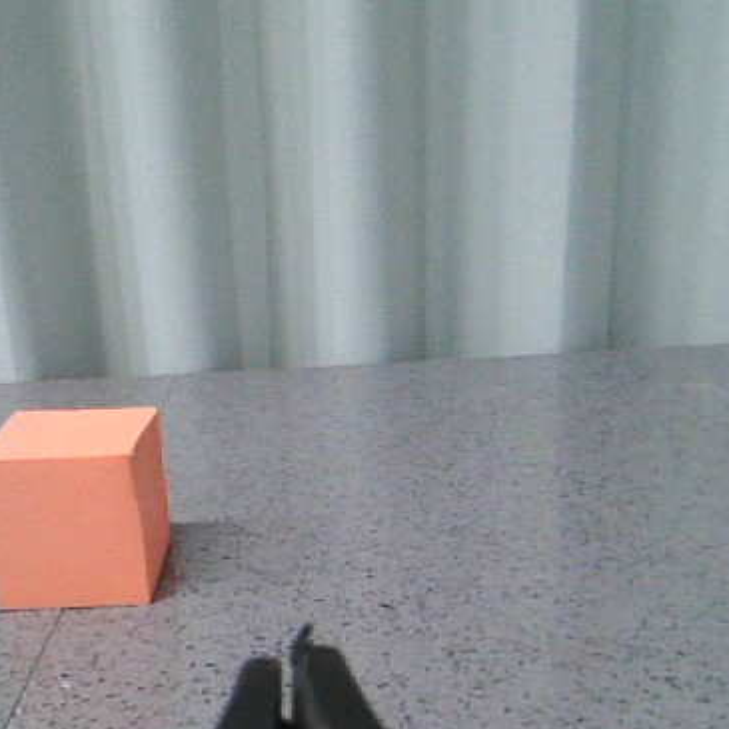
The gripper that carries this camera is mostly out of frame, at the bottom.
The camera's distance to the orange cube seen at (x=70, y=508) comes out to 36.5 centimeters.
The orange cube seen at (x=70, y=508) is positioned to the gripper's left.
